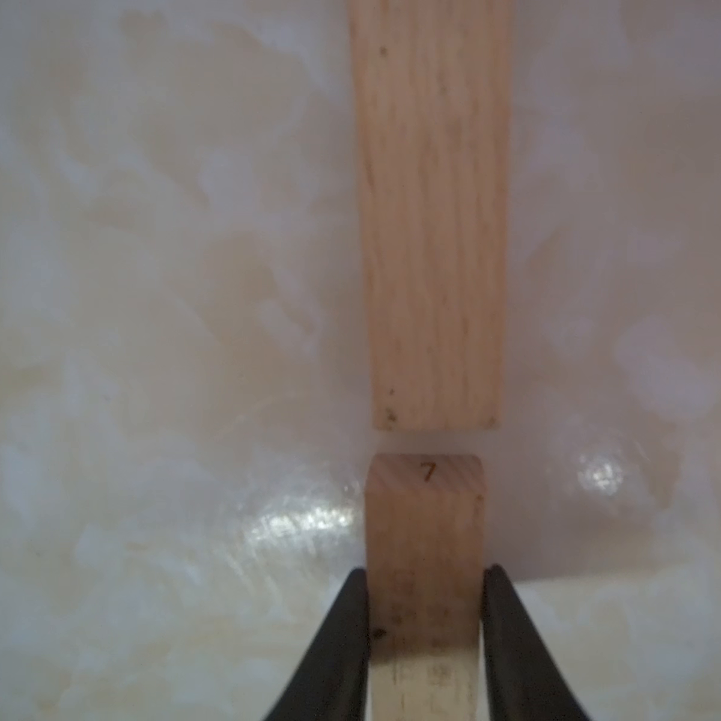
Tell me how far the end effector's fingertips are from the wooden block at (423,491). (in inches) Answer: 1.2
